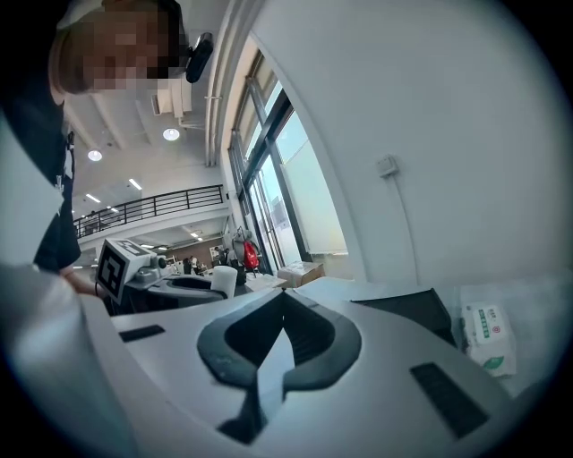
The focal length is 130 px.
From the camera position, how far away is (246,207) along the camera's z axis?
3.640 metres

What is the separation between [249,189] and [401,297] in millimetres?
3319

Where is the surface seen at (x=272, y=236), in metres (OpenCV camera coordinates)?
(-0.257, 0.194, 2.458)

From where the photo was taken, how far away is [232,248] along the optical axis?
4.187 meters

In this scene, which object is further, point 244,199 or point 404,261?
point 244,199

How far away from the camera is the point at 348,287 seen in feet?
2.056

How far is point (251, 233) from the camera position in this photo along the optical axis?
122.86 inches

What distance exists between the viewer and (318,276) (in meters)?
1.189

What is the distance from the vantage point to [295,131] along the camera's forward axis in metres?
1.475

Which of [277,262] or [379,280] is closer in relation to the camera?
[379,280]

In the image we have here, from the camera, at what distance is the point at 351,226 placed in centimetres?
74.7

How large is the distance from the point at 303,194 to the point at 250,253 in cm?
184.7

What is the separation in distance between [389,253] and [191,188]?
581.3cm

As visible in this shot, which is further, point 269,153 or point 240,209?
point 240,209

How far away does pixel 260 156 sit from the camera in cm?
223.3

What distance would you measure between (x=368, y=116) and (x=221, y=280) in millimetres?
857

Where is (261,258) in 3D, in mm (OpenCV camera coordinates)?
(-597, 795, 3176)

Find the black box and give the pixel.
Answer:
(403, 314)
